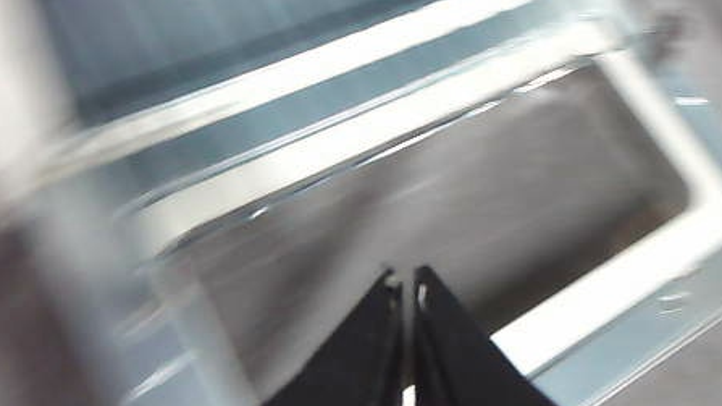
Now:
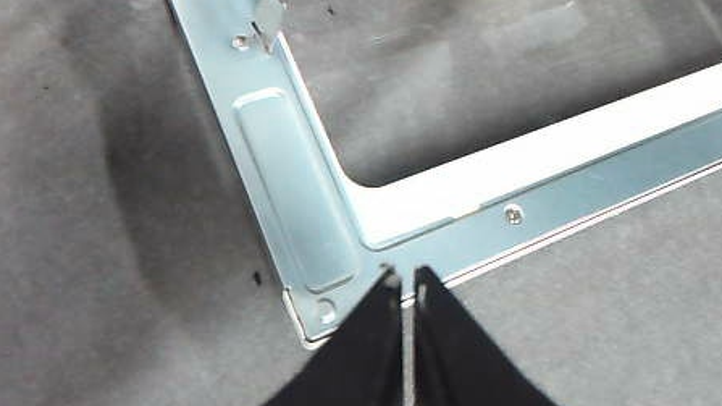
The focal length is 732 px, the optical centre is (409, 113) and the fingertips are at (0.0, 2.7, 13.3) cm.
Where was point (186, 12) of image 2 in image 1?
[70, 297]
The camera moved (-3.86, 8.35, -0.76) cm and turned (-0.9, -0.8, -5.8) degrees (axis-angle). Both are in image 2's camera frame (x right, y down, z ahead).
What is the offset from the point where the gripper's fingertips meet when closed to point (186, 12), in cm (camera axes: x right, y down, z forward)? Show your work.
Match in image 1: (70, 297)
Lens distortion: small
Without the rotation = (70, 297) rotated by (0.9, 0.8, 5.8) degrees = (67, 249)
Parallax in y = 249 - 12 = 237 px
Pixels from centre = 249 - 113 = 136 px
Depth = (focal length · move down - pixels from centre · move ahead) / parallax = (732 · 8.35 - 136 · (-0.76)) / 237 = (6112.2 - (-103.36)) / 237 = 6215.56 / 237 = 26.2 cm
Right of the camera = (x - centre x) · depth / focal length = (186 - 409) · 26.2 / 732 = -8.0 cm
Down from the camera = (y - centre y) · depth / focal length = (12 - 113) · 26.2 / 732 = -3.6 cm
From the fingertips = (right, down, depth) - fingertips = (-8.0, -3.6, 26.2) - (0.0, 2.7, 13.3) = (-8.0, -6.3, 12.9) cm
Would closing now pinch that exact spot? no
